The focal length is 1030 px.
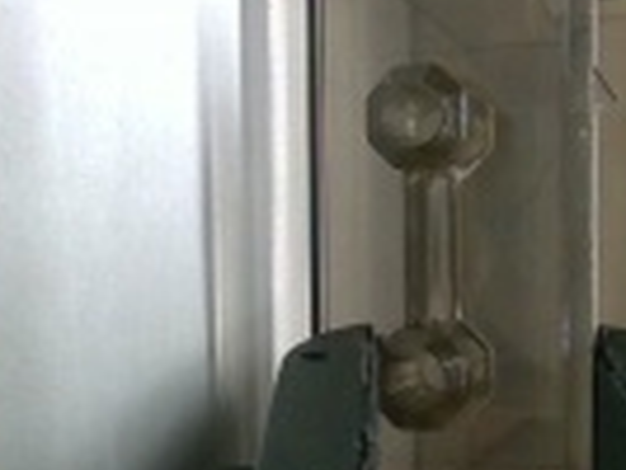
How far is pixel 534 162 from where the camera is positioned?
94 mm

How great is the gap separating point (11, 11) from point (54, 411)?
0.098ft

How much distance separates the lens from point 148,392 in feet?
0.303

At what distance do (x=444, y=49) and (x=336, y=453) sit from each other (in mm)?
43

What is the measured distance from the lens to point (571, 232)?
0.093 metres

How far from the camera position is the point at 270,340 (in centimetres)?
9.9

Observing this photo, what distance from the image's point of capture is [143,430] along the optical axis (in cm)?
9.1

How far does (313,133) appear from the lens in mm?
102

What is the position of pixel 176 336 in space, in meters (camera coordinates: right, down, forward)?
(-0.013, 0.010, 0.097)

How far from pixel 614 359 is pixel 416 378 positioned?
1.8cm

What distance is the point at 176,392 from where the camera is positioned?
0.318 ft

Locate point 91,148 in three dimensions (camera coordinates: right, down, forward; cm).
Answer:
(-1.8, -0.7, 8.7)

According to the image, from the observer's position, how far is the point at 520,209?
95 mm

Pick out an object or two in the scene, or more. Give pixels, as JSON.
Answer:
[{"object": "clear drawer handle", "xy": [430, 256]}]

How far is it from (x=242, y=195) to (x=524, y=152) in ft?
0.087
